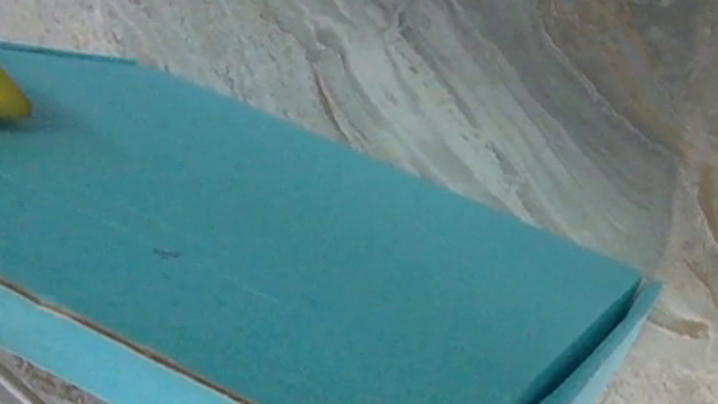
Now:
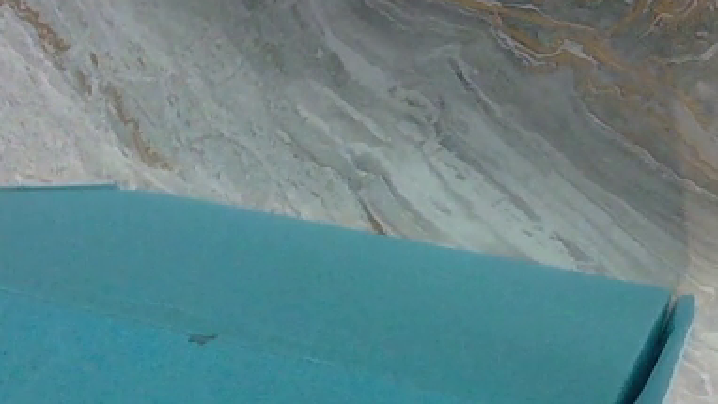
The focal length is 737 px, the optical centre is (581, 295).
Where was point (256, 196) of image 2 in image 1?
[215, 48]
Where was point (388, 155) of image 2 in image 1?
[349, 34]
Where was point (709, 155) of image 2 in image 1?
[648, 97]
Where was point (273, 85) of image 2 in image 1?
out of view
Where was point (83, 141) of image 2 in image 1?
out of view
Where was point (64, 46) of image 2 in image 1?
out of view
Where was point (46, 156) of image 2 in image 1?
out of view
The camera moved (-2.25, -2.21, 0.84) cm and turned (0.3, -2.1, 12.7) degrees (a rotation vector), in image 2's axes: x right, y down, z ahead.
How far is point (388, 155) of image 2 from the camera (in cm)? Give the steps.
Match in image 1: (349, 34)
Lens distortion: small
With the camera's turn undone = (349, 34) rotated by (-0.3, 2.1, -12.7) degrees = (328, 95)
Disparity in x = 328 - 388 = -60 px
Pixels from centre = 328 - 581 = -253 px
Depth = (focal length * move right - pixels from centre * move ahead) / disparity = (737 * (-2.25) - (-253) * 0.84) / (-60) = (-1658.25 - (-212.52)) / (-60) = -1445.73 / (-60) = 24.1 cm
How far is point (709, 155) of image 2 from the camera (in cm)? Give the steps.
Match in image 1: (648, 97)
Lens distortion: small
With the camera's turn undone = (648, 97) rotated by (-0.3, 2.1, -12.7) degrees = (630, 88)
Disparity in x = 630 - 709 = -79 px
Pixels from centre = 630 - 581 = 49 px
Depth = (focal length * move right - pixels from centre * move ahead) / disparity = (737 * (-2.25) - 49 * 0.84) / (-79) = (-1658.25 - 41.16) / (-79) = -1699.41 / (-79) = 21.5 cm
